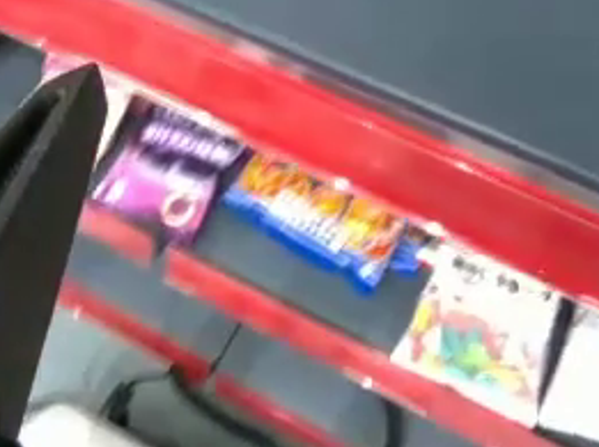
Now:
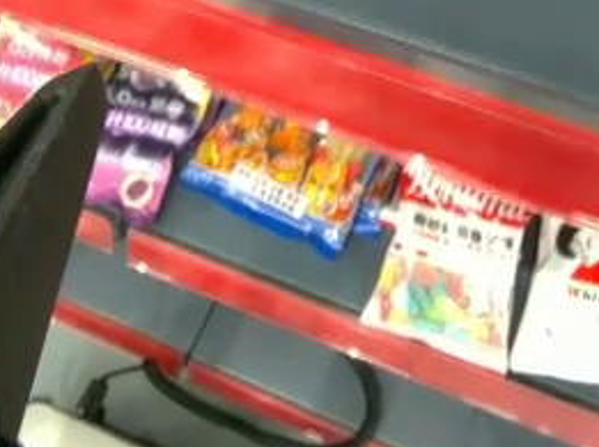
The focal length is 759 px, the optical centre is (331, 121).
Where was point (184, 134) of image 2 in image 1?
[229, 156]
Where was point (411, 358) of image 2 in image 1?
[436, 400]
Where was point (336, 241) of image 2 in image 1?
[371, 278]
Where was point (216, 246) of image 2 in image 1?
[251, 271]
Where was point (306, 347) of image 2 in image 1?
[333, 376]
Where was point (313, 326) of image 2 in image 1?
[341, 358]
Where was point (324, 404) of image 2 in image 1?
[345, 431]
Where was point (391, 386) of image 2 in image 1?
[415, 418]
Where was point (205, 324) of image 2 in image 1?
[231, 342]
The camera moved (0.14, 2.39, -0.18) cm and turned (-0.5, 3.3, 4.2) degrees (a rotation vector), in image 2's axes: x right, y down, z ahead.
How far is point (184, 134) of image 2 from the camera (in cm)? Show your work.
Same point in image 1: (229, 156)
Lens distortion: small
With the camera's turn undone = (229, 156) rotated by (0.5, -3.3, -4.2) degrees = (187, 159)
Shift in y = 159 − 134 = 25 px
Pixels from centre = 159 − 121 = 38 px
Depth = (focal length × move down − pixels from centre × move ahead) / shift = (759 × 2.39 − 38 × (-0.18)) / 25 = (1814.01 − (-6.84)) / 25 = 1820.85 / 25 = 72.8 cm
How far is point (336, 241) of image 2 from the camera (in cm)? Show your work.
Same point in image 1: (371, 278)
Lens distortion: small
With the camera's turn undone = (371, 278) rotated by (0.5, -3.3, -4.2) degrees = (338, 269)
Shift in y = 269 − 241 = 28 px
Pixels from centre = 269 − 121 = 148 px
Depth = (focal length × move down − pixels from centre × move ahead) / shift = (759 × 2.39 − 148 × (-0.18)) / 28 = (1814.01 − (-26.64)) / 28 = 1840.65 / 28 = 65.7 cm
